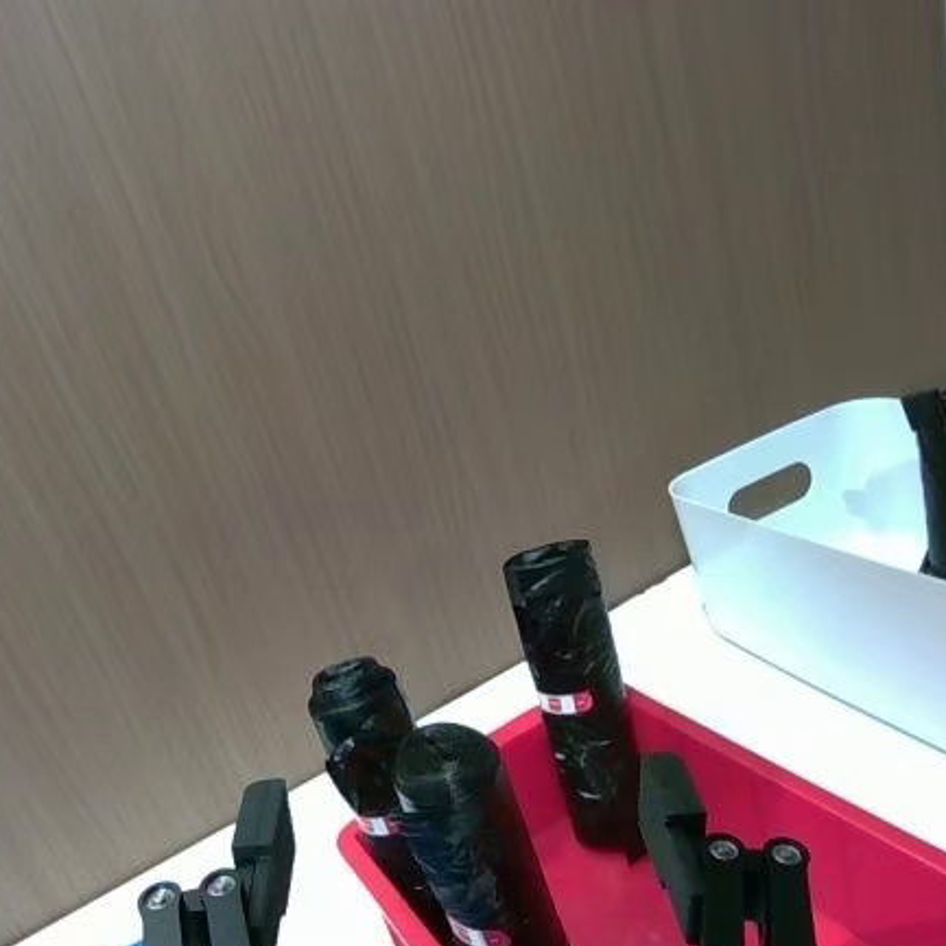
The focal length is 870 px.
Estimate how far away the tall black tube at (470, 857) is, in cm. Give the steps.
Physical size ~ 4.0 cm
Edges: (428, 873), (528, 836)
Apparent size = sqrt((528 - 428)**2 + (873 - 836)**2) = 107 px
Distance = focal length * physical size / apparent size = 870 * 4.0 / 107 = 32.5 cm
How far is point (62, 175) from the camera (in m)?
0.48
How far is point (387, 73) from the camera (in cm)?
54.2
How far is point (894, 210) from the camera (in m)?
0.76
